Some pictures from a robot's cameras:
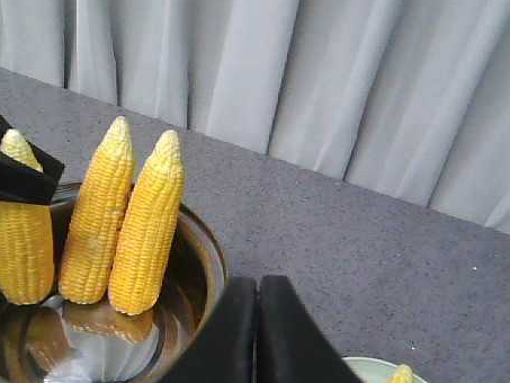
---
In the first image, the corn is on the left.
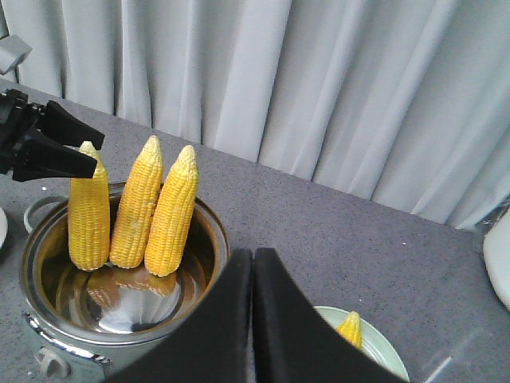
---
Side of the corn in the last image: left.
